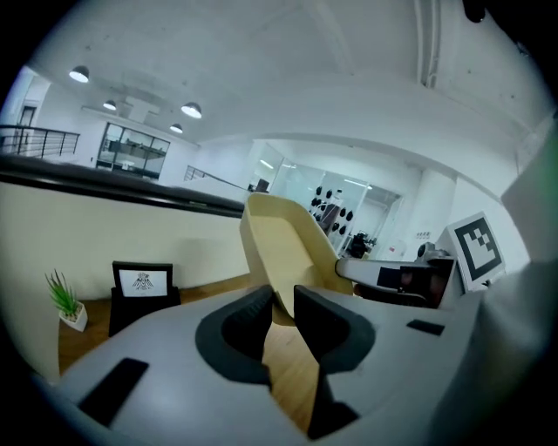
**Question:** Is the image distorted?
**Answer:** Yes, it has strong fisheye distortion with dark, rounded corners.

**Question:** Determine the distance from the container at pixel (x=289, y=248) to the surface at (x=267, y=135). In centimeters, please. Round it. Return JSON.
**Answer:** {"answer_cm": 276}

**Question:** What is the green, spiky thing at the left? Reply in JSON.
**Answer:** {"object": "potted plant"}

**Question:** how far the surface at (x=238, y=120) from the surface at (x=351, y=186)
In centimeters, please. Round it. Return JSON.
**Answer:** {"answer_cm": 345}

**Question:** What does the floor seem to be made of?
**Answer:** Wood or wood-look planks

